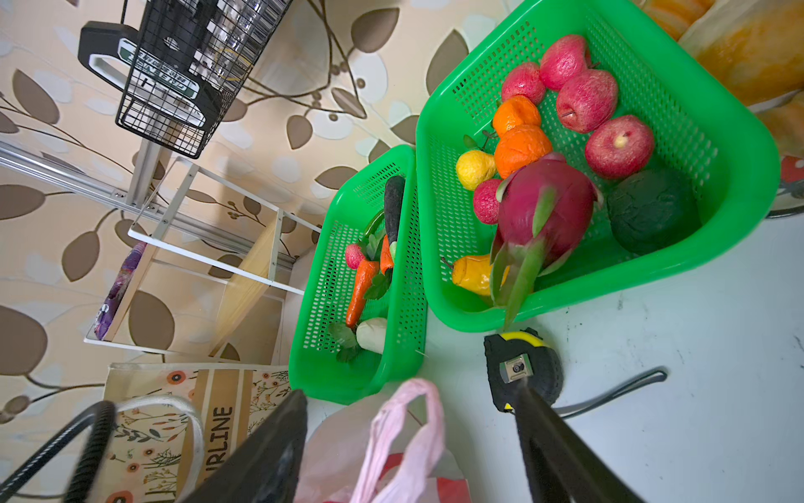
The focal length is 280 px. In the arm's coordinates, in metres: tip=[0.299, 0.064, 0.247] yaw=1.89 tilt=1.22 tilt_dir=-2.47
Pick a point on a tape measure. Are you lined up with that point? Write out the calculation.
Tape measure: at (520, 360)
Going straight down, the gripper lands at: (605, 432)
Gap right in the image ≈ -0.043 m
Gap up in the image ≈ 0.056 m
Image right, in the arm's axes = (cos(yaw), sin(yaw)) = (cos(1.89), sin(1.89)) = (-0.314, 0.949)
Image up, in the arm's axes = (-sin(yaw), cos(yaw)) = (-0.949, -0.314)
Move = gap right × image right + gap up × image up = -0.043 × (-0.314, 0.949) + 0.056 × (-0.949, -0.314) = (-0.040, -0.058) m
Goal = tip + move = (0.299, 0.064) + (-0.040, -0.058) = (0.259, 0.006) m
Length of the move = √((-0.040)² + (-0.058)²) = 0.070 m
Lined up (within 0.02 m)? 0.070 ≥ 0.02, so no
